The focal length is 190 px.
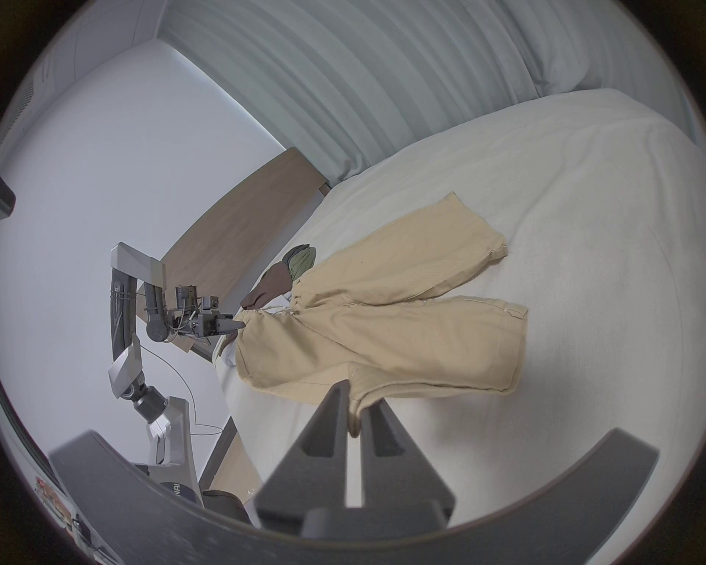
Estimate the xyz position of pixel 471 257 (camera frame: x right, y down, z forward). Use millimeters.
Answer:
(146, -32, 208)

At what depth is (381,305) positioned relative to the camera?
284mm

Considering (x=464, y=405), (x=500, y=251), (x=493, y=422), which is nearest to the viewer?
(x=493, y=422)

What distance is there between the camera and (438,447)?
12.9 cm

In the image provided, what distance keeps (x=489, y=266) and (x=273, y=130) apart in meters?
1.638

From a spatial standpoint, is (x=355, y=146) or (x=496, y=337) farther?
(x=355, y=146)

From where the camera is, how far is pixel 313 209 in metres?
1.343

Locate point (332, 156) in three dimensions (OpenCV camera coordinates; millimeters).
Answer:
(-136, -912, 1201)

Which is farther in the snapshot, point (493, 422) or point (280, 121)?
point (280, 121)

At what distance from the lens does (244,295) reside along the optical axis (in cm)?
99.2

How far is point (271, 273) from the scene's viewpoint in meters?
0.699

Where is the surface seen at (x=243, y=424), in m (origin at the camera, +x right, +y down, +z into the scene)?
(-0.236, 0.304, 0.320)

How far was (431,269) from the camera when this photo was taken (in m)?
0.237

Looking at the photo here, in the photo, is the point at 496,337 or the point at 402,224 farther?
the point at 402,224

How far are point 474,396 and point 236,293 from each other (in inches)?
43.97

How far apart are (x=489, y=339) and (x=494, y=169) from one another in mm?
405

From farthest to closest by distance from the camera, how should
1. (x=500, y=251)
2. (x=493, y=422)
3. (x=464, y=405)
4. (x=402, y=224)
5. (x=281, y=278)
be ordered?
(x=281, y=278) > (x=402, y=224) > (x=500, y=251) > (x=464, y=405) > (x=493, y=422)

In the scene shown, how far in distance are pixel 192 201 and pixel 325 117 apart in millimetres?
987

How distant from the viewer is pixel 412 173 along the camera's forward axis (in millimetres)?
604

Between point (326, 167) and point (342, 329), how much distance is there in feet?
4.496

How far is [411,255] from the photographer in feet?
1.011

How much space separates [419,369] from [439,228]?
0.241 m

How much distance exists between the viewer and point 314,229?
0.902 metres
